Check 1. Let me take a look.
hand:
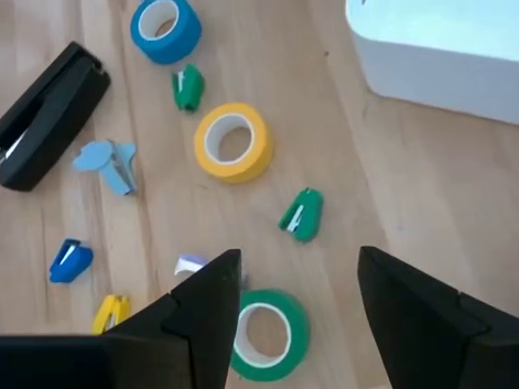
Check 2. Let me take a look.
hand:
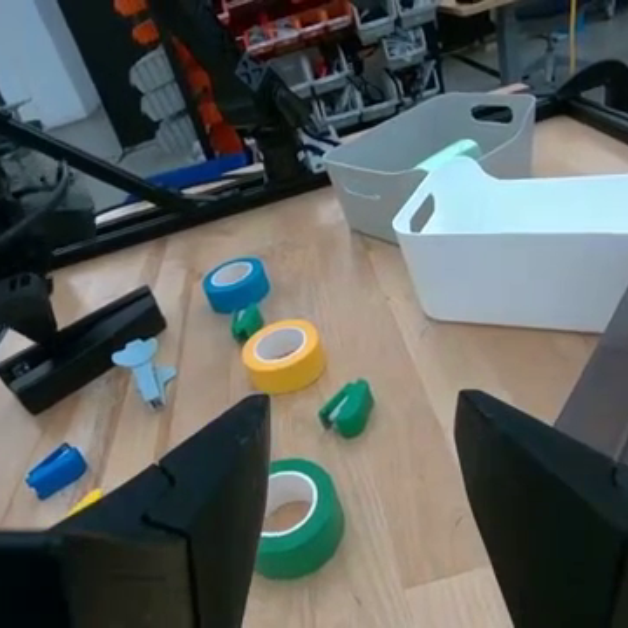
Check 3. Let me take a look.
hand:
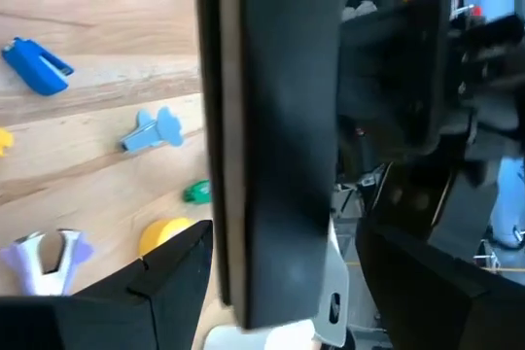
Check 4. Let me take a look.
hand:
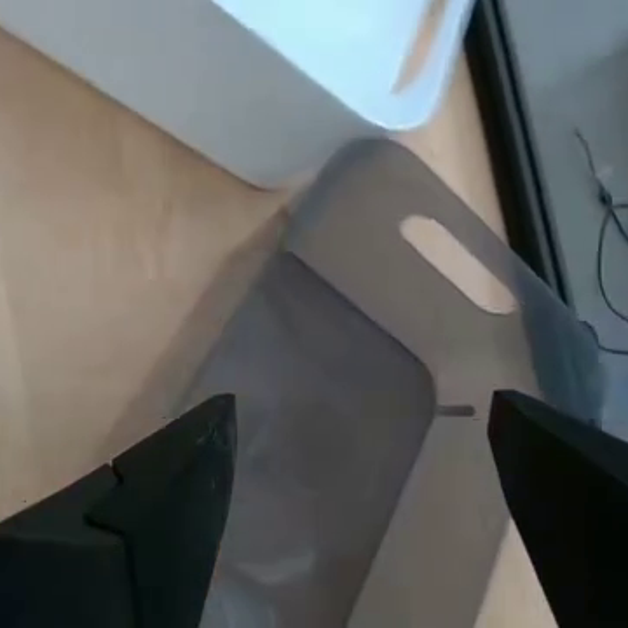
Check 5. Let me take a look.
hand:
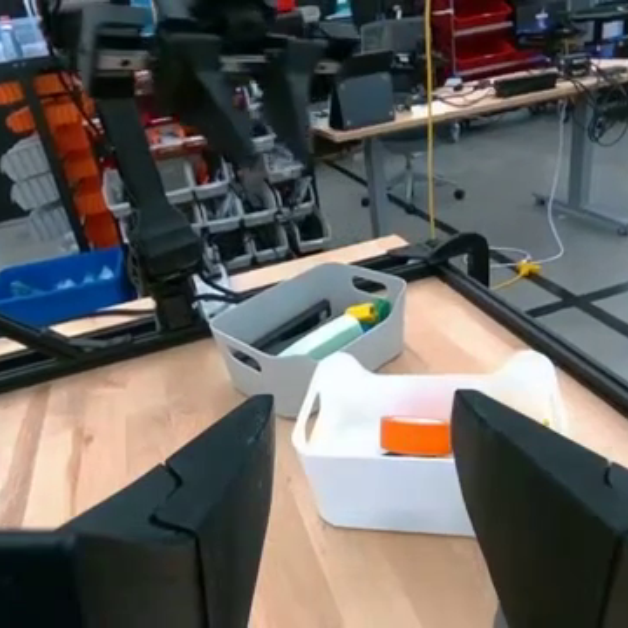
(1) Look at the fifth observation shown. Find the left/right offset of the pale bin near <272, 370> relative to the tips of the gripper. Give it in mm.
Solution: 46 millimetres left, roughly.
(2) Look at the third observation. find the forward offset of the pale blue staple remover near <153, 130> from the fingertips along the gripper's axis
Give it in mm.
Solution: Approximately 176 millimetres.
